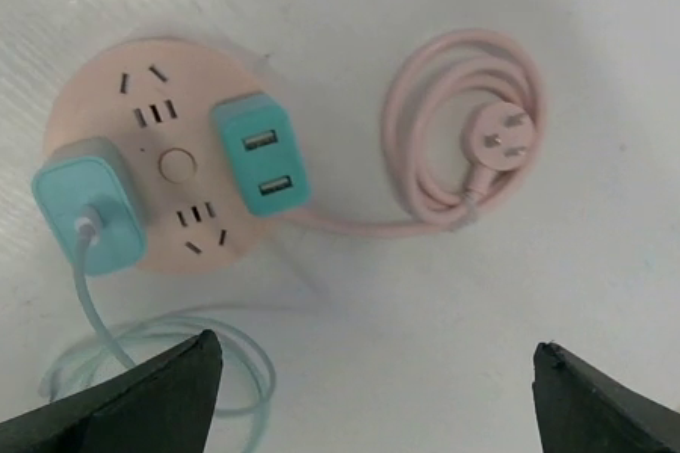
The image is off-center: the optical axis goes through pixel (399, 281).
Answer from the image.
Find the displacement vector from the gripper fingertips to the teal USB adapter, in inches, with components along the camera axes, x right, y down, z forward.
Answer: [-1.8, -2.6, 2.8]
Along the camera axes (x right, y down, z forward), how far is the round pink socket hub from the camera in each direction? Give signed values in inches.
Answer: [-3.9, -2.0, 9.7]
